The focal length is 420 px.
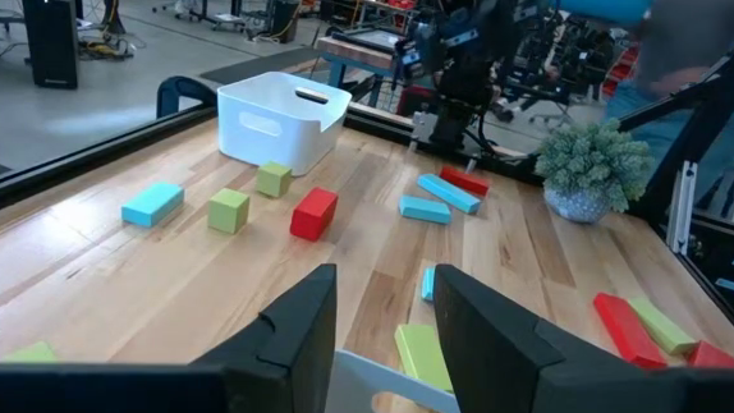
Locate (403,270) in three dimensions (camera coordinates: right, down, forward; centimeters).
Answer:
(3.5, 6.2, 40.4)

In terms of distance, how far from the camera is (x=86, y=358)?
0.791ft

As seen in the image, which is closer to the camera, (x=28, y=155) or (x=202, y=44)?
(x=28, y=155)

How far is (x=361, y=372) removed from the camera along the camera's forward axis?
0.624 ft

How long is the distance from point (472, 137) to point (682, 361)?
0.443m

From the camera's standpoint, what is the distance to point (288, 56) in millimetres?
4513

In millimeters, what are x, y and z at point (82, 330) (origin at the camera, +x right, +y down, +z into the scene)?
(-183, 80, 257)

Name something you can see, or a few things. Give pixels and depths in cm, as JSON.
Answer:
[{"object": "spiky green plant ball", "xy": [592, 169], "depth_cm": 55.1}, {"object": "red cube", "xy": [313, 212], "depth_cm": 40.4}]

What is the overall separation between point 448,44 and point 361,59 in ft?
3.897

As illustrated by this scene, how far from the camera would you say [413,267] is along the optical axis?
1.354 feet

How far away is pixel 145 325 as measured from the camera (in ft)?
0.895

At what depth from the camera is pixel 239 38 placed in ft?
16.102

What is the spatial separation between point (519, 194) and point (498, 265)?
0.784 ft

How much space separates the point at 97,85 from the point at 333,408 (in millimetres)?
3697

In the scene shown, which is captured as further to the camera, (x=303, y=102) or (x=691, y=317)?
(x=303, y=102)

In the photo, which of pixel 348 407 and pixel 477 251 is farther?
pixel 477 251

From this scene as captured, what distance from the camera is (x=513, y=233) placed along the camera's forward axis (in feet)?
1.758

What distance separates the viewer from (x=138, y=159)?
18.23 inches
